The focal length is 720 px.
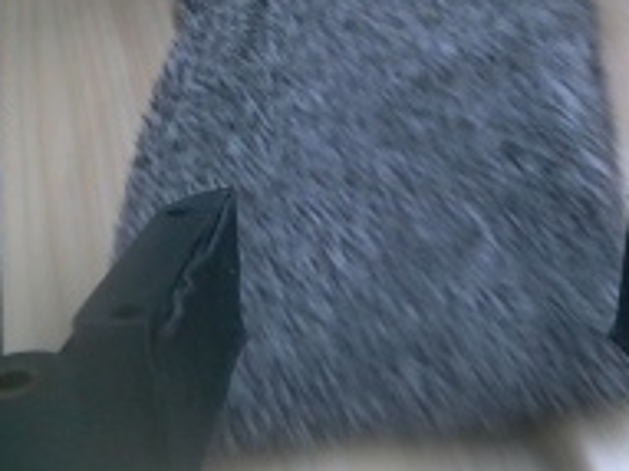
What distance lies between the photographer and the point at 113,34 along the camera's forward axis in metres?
0.222

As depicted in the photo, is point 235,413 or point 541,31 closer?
point 235,413

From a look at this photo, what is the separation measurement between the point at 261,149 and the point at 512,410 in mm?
82

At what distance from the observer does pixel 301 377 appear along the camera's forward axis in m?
0.142

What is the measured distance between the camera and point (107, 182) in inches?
7.52

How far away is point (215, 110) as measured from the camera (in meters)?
0.181

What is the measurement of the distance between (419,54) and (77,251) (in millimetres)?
97

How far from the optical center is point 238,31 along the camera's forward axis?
0.193 m

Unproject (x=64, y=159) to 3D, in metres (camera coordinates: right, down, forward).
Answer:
(-0.068, -0.021, 0.199)

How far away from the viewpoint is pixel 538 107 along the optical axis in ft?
0.518

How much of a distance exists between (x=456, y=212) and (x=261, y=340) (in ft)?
0.159

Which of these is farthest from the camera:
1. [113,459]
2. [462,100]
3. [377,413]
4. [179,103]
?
[179,103]

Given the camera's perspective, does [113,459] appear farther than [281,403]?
No

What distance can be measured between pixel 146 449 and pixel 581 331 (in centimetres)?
9.0

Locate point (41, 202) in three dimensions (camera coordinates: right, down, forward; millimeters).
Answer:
(-71, -9, 192)

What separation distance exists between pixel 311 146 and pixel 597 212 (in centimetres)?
6.6

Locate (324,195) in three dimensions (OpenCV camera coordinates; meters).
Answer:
(0.002, -0.009, 0.160)

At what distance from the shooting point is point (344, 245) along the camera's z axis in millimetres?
152

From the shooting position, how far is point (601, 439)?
133mm

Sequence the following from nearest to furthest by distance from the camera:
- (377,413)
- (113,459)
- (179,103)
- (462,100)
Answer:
(113,459)
(377,413)
(462,100)
(179,103)

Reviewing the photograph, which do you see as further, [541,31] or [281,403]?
[541,31]

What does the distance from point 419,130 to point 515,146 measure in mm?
22

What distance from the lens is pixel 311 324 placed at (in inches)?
5.74
